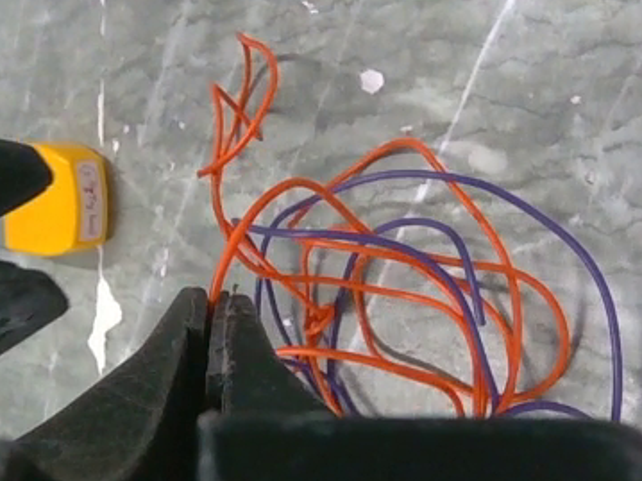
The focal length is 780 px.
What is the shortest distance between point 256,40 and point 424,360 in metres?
0.107

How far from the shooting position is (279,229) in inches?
9.35

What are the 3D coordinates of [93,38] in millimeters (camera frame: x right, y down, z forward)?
(-85, -76, 281)

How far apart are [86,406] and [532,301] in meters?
0.136

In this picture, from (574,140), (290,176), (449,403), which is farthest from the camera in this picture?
(290,176)

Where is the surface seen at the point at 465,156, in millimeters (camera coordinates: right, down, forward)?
(36, -22, 202)

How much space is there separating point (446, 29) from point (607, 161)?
0.170 ft

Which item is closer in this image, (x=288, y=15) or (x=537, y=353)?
(x=537, y=353)

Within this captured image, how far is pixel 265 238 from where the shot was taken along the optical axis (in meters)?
0.244

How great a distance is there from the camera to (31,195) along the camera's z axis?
0.198 meters

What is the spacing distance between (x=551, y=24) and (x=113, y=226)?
0.572 feet

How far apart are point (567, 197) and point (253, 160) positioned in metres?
0.098

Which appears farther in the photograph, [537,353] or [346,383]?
[346,383]

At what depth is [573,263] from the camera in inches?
7.50

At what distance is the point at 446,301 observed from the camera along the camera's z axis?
8.33 inches

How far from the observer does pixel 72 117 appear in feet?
0.969

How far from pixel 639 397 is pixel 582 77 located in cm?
7.5

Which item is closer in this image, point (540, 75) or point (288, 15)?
point (540, 75)

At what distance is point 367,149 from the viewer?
21.9 cm

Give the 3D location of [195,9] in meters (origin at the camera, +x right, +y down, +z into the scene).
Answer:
(-0.041, -0.076, 0.249)

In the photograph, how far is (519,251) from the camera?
0.649 ft

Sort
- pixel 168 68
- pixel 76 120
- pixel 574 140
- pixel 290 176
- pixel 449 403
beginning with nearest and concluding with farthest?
pixel 574 140
pixel 449 403
pixel 290 176
pixel 168 68
pixel 76 120

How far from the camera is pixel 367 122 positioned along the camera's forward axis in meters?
0.218
